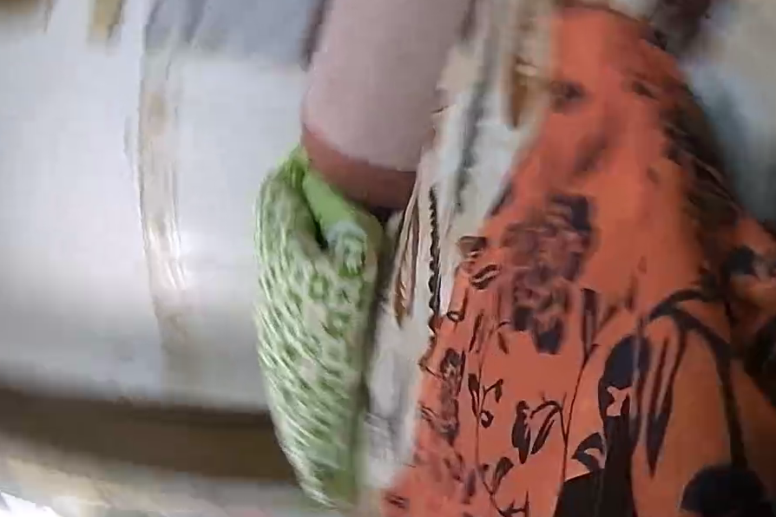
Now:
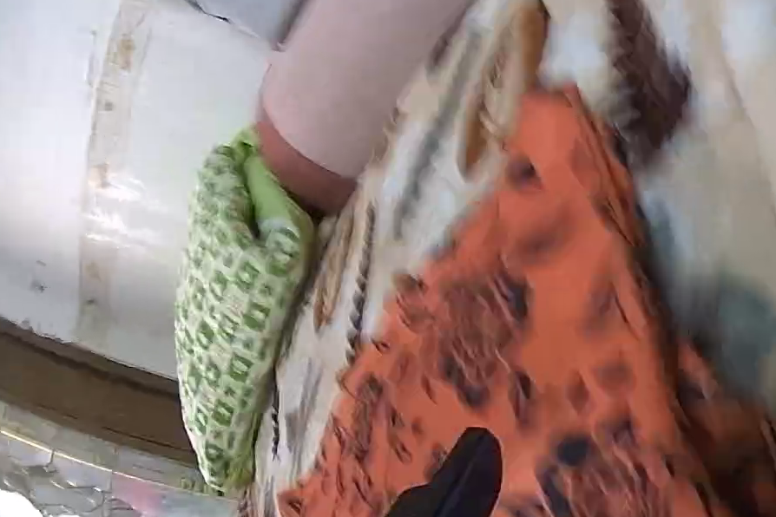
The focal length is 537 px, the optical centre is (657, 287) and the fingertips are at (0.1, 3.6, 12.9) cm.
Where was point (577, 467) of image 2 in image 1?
[639, 376]
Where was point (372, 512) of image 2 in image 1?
[467, 489]
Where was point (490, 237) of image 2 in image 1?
[543, 167]
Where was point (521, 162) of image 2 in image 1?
[563, 88]
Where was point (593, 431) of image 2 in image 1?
[653, 330]
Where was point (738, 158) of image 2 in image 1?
out of view
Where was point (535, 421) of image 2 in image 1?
[601, 340]
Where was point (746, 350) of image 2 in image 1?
out of view
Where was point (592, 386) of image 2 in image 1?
[653, 280]
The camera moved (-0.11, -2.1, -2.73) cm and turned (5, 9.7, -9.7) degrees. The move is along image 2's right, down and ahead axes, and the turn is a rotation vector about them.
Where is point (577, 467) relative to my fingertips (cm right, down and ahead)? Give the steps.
Match in image 1: (639, 376)
Lens distortion: too large to triangulate
Estimated depth: about 17.1 cm
Right of the camera: about -2.7 cm
Down from the camera: about 6.0 cm
From the fingertips = (right, down, depth) - fingertips = (-2.7, 6.0, 17.1) - (0.1, 3.6, 12.9) = (-2.8, 2.4, 4.2) cm
Would closing now pinch that exact spot? no
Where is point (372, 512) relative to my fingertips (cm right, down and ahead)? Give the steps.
Match in image 1: (467, 489)
Lens distortion: too large to triangulate
Estimated depth: about 27.1 cm
Right of the camera: about -17.3 cm
Down from the camera: about 13.6 cm
From the fingertips = (right, down, depth) - fingertips = (-17.3, 13.6, 27.1) - (0.1, 3.6, 12.9) = (-17.4, 10.0, 14.2) cm
Would closing now pinch that exact spot? no
